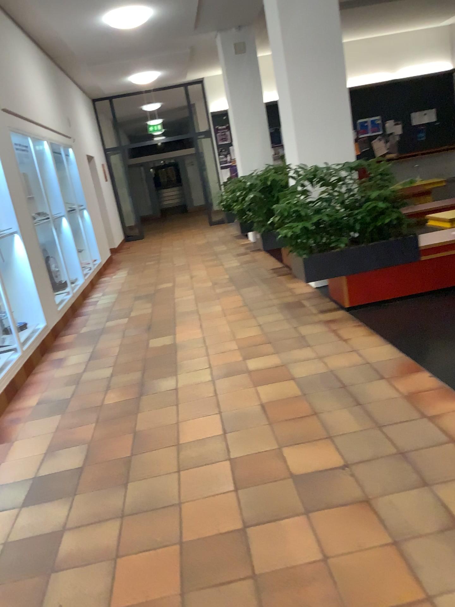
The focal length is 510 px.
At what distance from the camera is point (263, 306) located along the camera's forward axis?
4848 mm

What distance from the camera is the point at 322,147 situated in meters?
4.63

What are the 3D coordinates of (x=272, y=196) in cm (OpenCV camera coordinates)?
(43, -92, 466)

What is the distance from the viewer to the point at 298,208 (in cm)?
425

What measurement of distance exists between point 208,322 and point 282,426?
6.96 ft

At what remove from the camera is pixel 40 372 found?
4.19m

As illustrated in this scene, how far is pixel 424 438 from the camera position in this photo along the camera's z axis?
7.61 ft

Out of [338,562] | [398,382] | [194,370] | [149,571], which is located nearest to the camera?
[338,562]

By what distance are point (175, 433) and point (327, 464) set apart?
906 millimetres

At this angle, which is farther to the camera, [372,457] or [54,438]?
[54,438]

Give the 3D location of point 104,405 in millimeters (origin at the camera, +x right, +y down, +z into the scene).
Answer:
(-807, 717, 3336)

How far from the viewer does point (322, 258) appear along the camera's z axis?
4.21 meters

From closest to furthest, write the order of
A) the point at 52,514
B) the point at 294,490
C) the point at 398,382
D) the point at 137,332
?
the point at 294,490, the point at 52,514, the point at 398,382, the point at 137,332

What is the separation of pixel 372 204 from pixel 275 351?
147 cm

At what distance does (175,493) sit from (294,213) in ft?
8.89

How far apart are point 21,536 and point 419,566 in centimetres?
161

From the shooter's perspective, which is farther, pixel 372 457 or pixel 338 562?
pixel 372 457

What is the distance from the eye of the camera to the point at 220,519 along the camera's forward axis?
205 cm

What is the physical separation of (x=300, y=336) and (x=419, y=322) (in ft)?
2.89

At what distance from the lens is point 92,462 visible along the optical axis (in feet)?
8.69

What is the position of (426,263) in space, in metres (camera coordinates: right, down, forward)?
(1.68, -0.28, 4.23)

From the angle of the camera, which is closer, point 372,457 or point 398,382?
point 372,457

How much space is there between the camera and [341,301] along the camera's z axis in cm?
434
